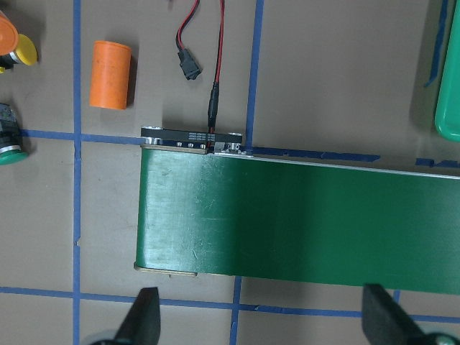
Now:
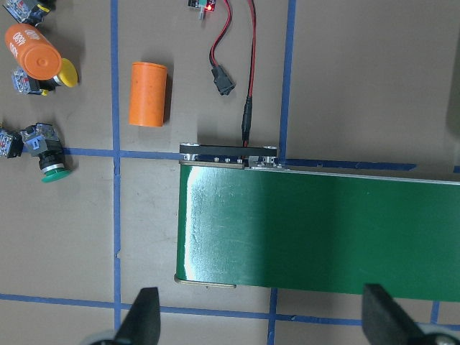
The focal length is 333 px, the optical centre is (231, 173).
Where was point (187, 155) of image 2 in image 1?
[149, 139]
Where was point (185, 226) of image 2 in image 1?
[146, 212]
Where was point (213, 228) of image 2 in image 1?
[174, 214]
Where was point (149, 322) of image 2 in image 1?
on the gripper
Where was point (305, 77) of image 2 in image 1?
[272, 64]
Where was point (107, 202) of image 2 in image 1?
[67, 187]
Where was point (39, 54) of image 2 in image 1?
out of view
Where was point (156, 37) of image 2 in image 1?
[121, 16]
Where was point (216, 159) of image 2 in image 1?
[179, 143]
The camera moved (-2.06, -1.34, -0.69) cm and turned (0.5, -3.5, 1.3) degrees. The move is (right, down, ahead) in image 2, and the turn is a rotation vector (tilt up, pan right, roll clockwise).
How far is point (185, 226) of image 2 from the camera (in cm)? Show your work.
In image 1: (146, 212)
Lens distortion: small
Corrected for the turn = (146, 212) rotated by (-0.5, 3.5, -1.3) degrees = (168, 216)
Parallax in x = 168 - 185 = -17 px
Pixels from centre = 168 - 231 = -63 px
Depth = (focal length * move right - pixels from centre * move ahead) / parallax = (333 * (-2.06) - (-63) * (-0.69)) / (-17) = (-685.98 - 43.47) / (-17) = -729.45 / (-17) = 42.9 cm
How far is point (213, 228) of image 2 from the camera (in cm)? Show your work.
In image 1: (174, 214)
Lens distortion: small
Corrected for the turn = (174, 214) rotated by (-0.5, 3.5, -1.3) degrees = (196, 218)
Parallax in x = 196 - 213 = -17 px
Pixels from centre = 196 - 231 = -35 px
Depth = (focal length * move right - pixels from centre * move ahead) / parallax = (333 * (-2.06) - (-35) * (-0.69)) / (-17) = (-685.98 - 24.15) / (-17) = -710.13 / (-17) = 41.8 cm
